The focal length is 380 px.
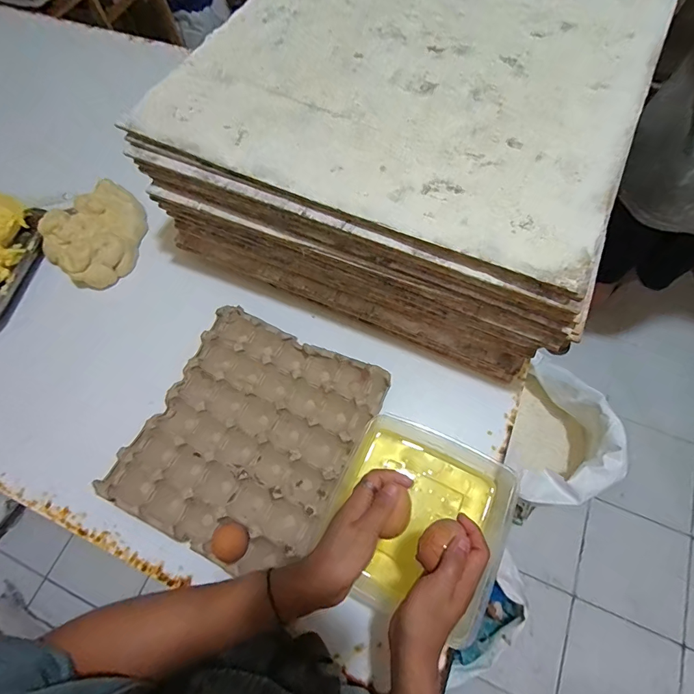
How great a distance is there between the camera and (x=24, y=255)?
69.0 cm

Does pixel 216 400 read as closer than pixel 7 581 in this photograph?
Yes

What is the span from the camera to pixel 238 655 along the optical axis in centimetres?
38.4

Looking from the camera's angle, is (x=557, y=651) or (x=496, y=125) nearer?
(x=496, y=125)

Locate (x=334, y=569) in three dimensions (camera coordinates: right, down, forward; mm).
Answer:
(-11, 185, 320)

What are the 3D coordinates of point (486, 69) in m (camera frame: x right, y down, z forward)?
(0.183, -0.366, 0.506)

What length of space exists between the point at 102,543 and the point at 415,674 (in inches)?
17.13

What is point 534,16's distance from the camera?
546mm

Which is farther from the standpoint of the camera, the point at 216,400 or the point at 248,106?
the point at 216,400

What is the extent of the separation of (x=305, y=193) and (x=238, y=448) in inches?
13.96

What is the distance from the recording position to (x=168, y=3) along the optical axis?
1688 mm

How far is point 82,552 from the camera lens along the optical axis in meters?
1.29

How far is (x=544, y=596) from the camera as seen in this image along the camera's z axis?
1117 millimetres

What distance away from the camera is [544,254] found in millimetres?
385

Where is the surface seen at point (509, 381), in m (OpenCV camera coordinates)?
(0.243, 0.051, 0.573)

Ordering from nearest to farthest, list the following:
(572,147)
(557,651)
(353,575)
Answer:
(353,575), (572,147), (557,651)

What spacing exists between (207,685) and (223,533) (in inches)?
6.05

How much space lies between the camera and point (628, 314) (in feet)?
4.79

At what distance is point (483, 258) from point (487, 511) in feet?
1.05

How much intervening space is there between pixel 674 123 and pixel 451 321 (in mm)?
627

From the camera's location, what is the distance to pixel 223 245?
2.023 feet

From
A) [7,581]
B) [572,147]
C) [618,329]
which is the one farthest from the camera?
[618,329]

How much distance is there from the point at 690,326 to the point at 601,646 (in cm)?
110.9
